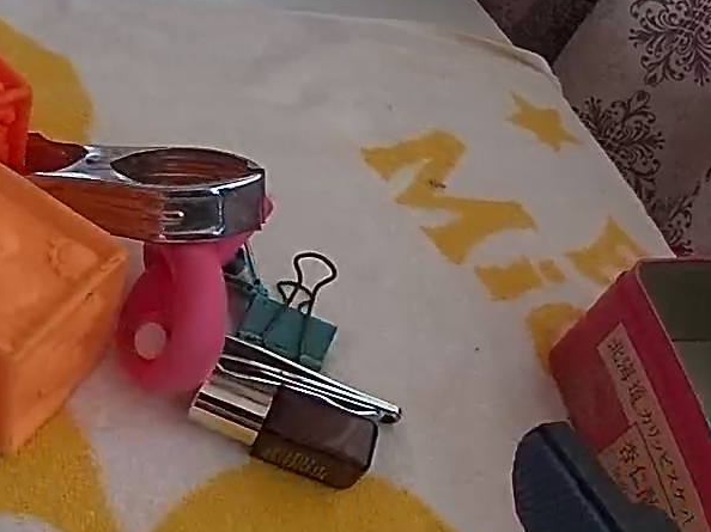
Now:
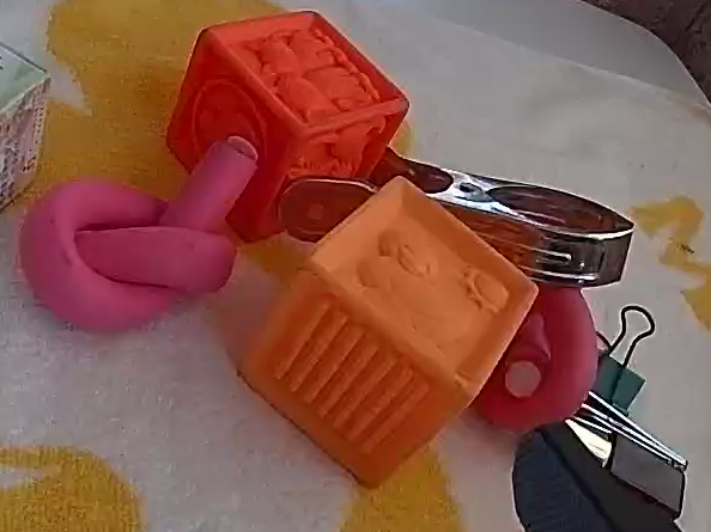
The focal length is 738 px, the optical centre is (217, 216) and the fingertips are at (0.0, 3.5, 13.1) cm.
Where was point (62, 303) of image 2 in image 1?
out of view
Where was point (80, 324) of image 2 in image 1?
out of view
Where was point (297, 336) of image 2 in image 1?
out of view
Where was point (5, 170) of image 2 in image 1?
out of view
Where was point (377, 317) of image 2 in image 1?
out of view
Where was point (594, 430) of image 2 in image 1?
[258, 385]
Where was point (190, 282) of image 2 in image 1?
out of view
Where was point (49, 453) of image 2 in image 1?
out of view
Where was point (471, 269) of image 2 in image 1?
[58, 240]
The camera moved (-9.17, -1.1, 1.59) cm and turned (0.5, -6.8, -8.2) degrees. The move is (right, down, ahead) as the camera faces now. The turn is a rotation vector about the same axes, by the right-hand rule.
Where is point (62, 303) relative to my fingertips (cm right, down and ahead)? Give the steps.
In image 1: out of view, so can't triangulate
Depth by eye ~ 18.7 cm
Right of the camera = (x - centre x) * depth / focal length = (62 - 217) * 18.7 / 738 = -3.9 cm
Down from the camera = (y - centre y) * depth / focal length = (303 - 216) * 18.7 / 738 = 2.2 cm
Offset = (right, down, depth) - fingertips = (-3.9, 2.2, 18.7) - (0.0, 3.5, 13.1) = (-3.9, -1.3, 5.6) cm
Would the fingertips close on that exact spot? no
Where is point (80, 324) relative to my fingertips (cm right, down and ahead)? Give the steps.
In image 1: out of view, so can't triangulate
Depth by eye ~ 19.1 cm
Right of the camera = (x - centre x) * depth / focal length = (80 - 217) * 19.1 / 738 = -3.5 cm
Down from the camera = (y - centre y) * depth / focal length = (324 - 216) * 19.1 / 738 = 2.8 cm
Offset = (right, down, depth) - fingertips = (-3.5, 2.8, 19.1) - (0.0, 3.5, 13.1) = (-3.5, -0.7, 6.0) cm
Would the fingertips close on that exact spot? no
